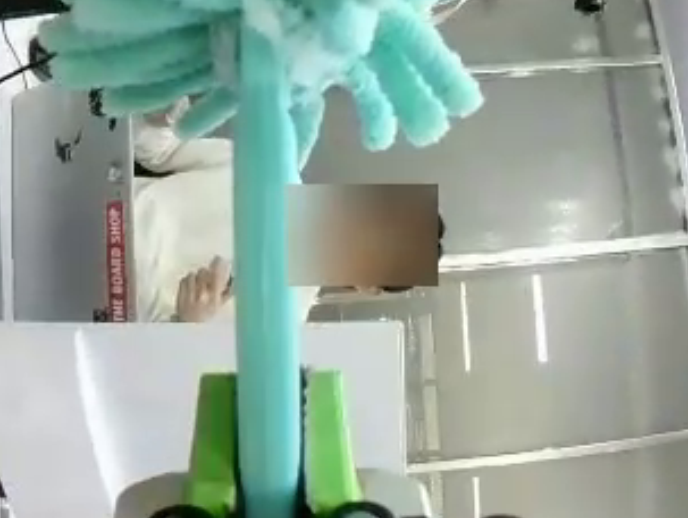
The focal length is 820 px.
What's the additional depth of point (670, 71) compared with the thin handle near (266, 232)?
A) 1.15m
B) 2.39m
B
What's the additional depth of point (636, 494) compared with point (284, 80)?
A) 2.29m
B) 4.76m
C) 1.10m
D) 9.89m
A
What's the additional depth of point (80, 512) compared with point (228, 441)?
A) 0.31m
B) 0.46m
B
